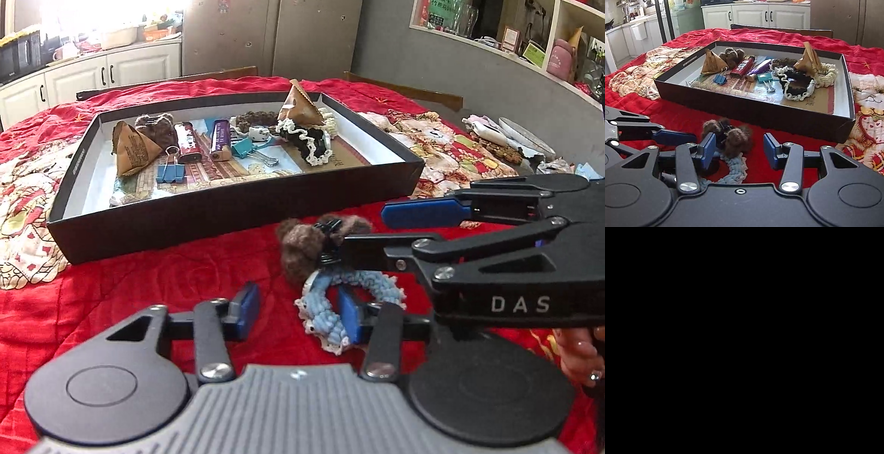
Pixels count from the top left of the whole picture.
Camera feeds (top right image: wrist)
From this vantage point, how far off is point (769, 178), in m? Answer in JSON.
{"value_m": 0.173}
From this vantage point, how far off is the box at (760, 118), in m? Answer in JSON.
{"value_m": 0.223}
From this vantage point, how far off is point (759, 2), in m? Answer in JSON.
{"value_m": 1.562}
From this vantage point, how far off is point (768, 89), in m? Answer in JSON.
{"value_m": 0.291}
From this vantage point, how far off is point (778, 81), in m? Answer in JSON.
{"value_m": 0.308}
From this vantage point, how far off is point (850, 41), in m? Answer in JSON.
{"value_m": 1.075}
